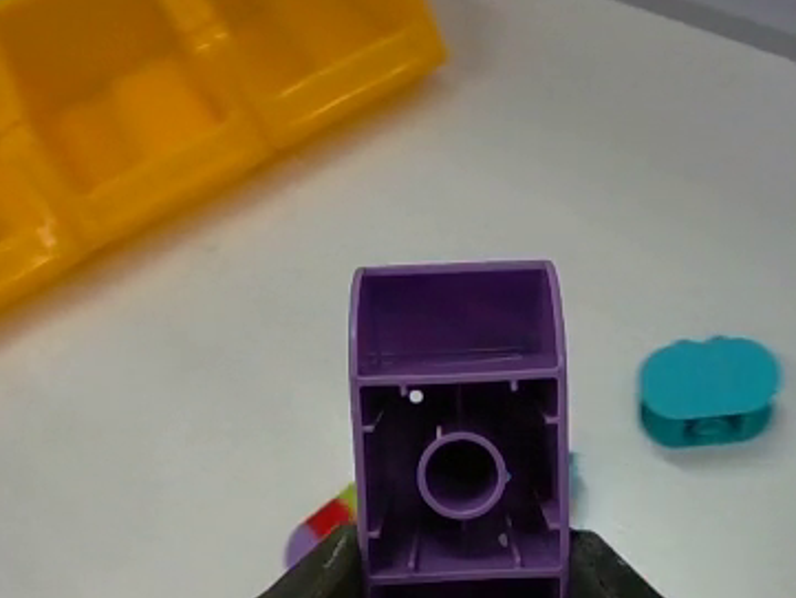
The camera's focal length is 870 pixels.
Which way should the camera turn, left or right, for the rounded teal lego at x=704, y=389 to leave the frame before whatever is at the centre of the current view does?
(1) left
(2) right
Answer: 1
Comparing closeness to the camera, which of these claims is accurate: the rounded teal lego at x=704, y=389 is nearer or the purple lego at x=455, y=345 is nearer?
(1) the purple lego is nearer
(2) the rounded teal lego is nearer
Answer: 1
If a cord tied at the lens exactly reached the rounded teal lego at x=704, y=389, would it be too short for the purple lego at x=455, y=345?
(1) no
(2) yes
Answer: 1
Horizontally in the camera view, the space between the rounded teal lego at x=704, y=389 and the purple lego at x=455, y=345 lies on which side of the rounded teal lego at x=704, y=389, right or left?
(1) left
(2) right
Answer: 1
